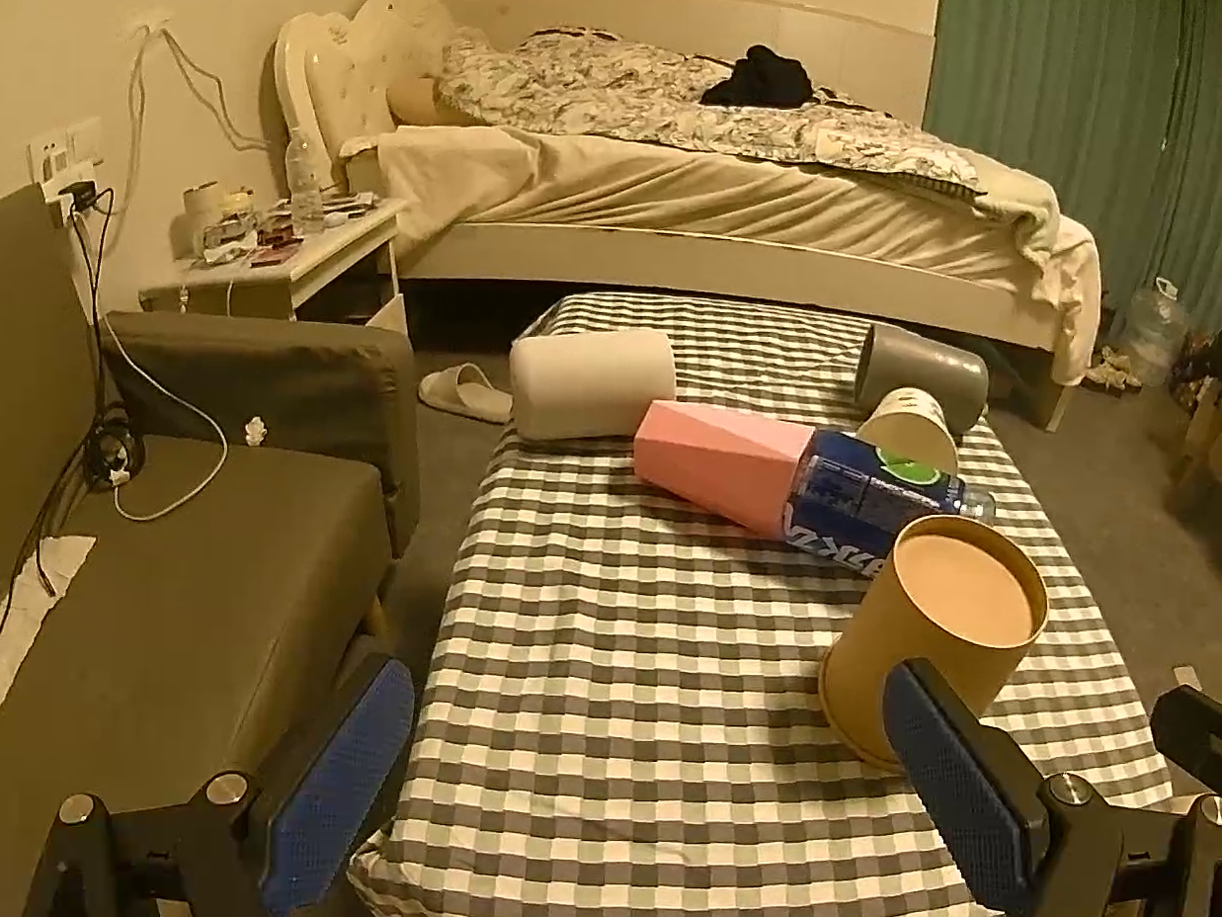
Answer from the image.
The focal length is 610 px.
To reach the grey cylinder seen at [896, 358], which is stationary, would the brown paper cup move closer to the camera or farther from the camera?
Farther
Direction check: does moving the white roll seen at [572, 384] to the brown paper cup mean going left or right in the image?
Right
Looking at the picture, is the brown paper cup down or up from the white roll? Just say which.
Down
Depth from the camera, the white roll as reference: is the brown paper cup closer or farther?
Closer
